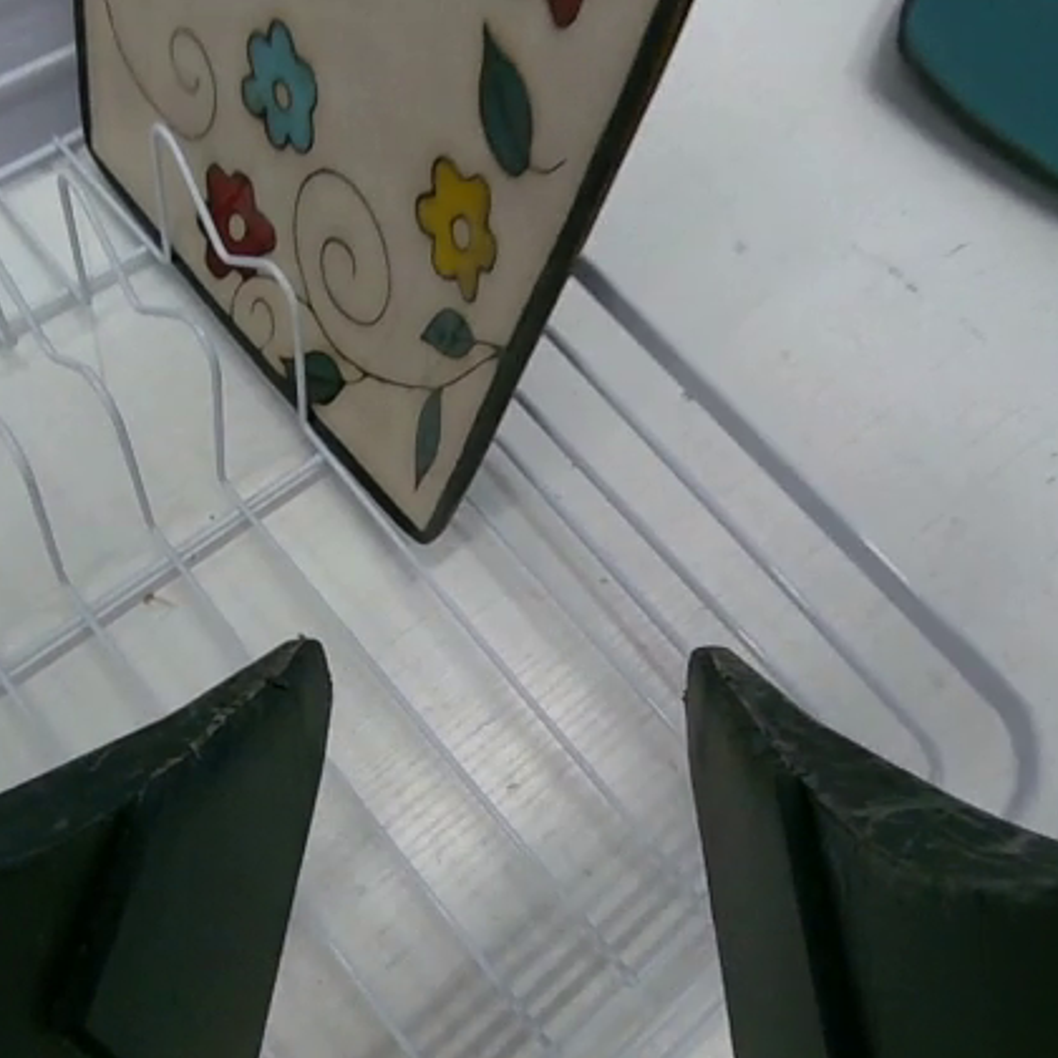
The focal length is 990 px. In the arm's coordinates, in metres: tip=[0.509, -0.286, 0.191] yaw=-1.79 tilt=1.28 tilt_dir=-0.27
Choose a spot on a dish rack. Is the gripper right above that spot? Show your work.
Dish rack: pixel (44, 510)
Spot straight below the gripper: (443, 821)
Gap right in the image ≈ -0.137 m
Gap up in the image ≈ 0.097 m
Image right, in the arm's axes = (cos(yaw), sin(yaw)) = (cos(-1.79), sin(-1.79)) = (-0.217, -0.976)
Image up, in the arm's axes = (-sin(yaw), cos(yaw)) = (0.976, -0.217)
Move = gap right · image right + gap up · image up = -0.137 · (-0.217, -0.976) + 0.097 · (0.976, -0.217) = (0.124, 0.113) m
Target = tip + move = (0.509, -0.286) + (0.124, 0.113) = (0.633, -0.173) m
Distance to move = √(0.124² + 0.113²) = 0.168 m
Lined up (within 0.02 m)? 0.168 ≥ 0.02, so no
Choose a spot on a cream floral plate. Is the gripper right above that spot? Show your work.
Cream floral plate: pixel (401, 117)
Spot straight below the gripper: (443, 821)
Gap right in the image ≈ -0.024 m
Gap up in the image ≈ 0.159 m
Image right, in the arm's axes = (cos(yaw), sin(yaw)) = (cos(-1.79), sin(-1.79)) = (-0.217, -0.976)
Image up, in the arm's axes = (-sin(yaw), cos(yaw)) = (0.976, -0.217)
Move = gap right · image right + gap up · image up = -0.024 · (-0.217, -0.976) + 0.159 · (0.976, -0.217) = (0.160, -0.011) m
Target = tip + move = (0.509, -0.286) + (0.160, -0.011) = (0.669, -0.297) m
Distance to move = √(0.160² + (-0.011)²) = 0.160 m
Lined up (within 0.02 m)? 0.160 ≥ 0.02, so no
